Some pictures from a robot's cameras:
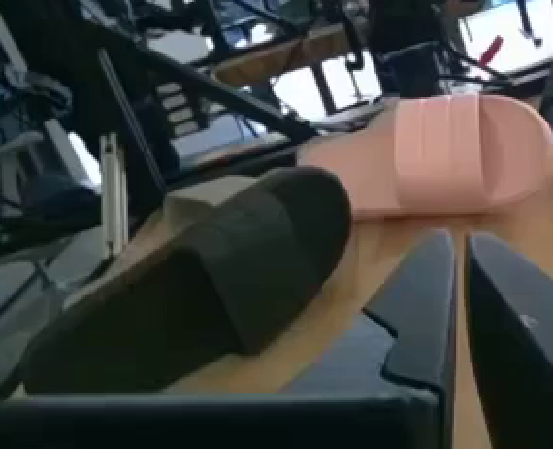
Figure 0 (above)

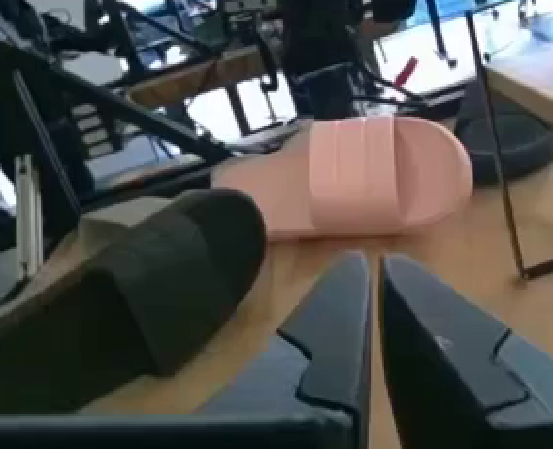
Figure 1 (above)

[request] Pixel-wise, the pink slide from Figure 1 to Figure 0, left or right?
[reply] right
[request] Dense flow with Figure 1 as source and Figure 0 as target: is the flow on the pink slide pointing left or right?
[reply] right
